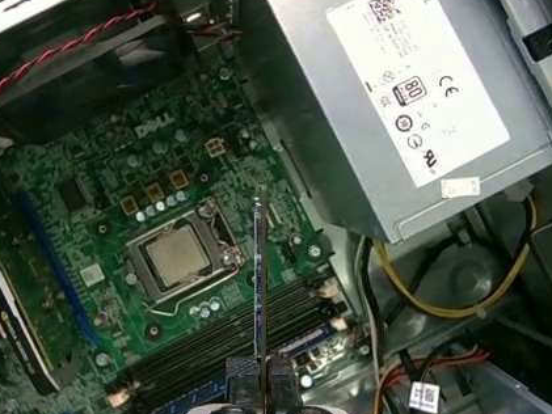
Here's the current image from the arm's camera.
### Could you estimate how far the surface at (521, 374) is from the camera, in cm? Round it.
30

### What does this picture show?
It shows the inside of an open desktop computer, with a green motherboard, an exposed processor and a grey power supply, seen from above a gripper.

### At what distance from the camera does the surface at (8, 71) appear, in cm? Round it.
19

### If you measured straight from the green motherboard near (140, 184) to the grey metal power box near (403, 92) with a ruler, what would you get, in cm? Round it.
19

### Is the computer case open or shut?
Open

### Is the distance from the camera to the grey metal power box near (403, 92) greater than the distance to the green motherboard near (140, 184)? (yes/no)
No

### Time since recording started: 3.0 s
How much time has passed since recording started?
3.0 s

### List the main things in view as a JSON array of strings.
["motherboard", "processor", "power supply", "memory slots", "cables", "gripper"]

